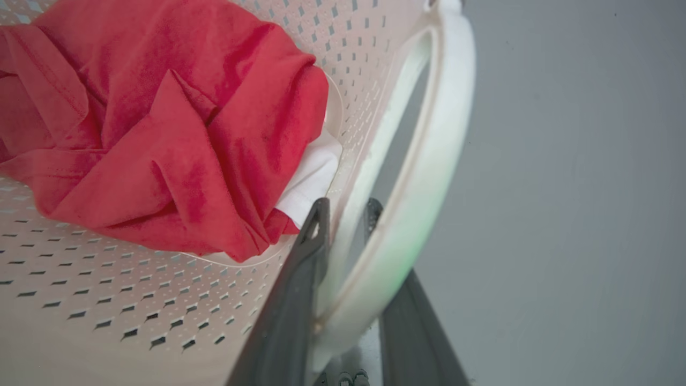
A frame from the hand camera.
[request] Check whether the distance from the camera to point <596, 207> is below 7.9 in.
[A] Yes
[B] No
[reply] B
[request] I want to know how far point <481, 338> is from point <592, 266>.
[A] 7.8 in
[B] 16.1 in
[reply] A
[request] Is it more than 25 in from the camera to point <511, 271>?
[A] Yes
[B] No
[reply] B
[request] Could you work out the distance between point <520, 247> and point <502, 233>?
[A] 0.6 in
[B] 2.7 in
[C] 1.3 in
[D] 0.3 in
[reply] C
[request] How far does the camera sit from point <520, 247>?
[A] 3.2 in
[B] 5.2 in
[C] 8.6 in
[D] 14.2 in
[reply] D
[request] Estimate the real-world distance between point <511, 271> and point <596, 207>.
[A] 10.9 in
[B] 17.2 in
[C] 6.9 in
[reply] C
